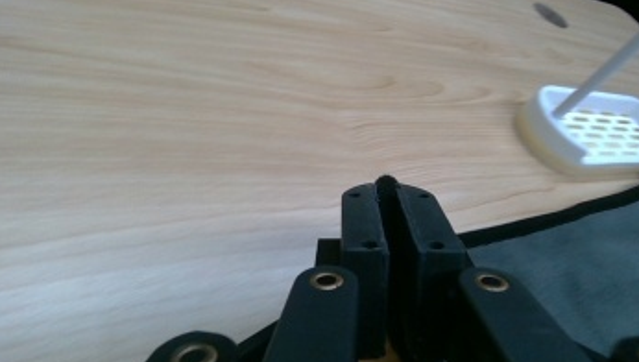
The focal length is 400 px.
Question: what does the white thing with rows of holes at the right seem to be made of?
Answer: it looks like it's made of plastic.

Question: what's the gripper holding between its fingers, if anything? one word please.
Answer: nothing

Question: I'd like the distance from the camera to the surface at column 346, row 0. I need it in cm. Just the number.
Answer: 32

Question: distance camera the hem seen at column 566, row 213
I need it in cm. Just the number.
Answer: 24

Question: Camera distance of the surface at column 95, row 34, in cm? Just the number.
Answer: 21

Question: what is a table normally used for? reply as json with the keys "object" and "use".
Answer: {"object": "table", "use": "putting things on, like for eating or working"}

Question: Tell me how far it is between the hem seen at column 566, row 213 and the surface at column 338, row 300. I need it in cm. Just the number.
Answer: 23

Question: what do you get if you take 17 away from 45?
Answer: that's 28

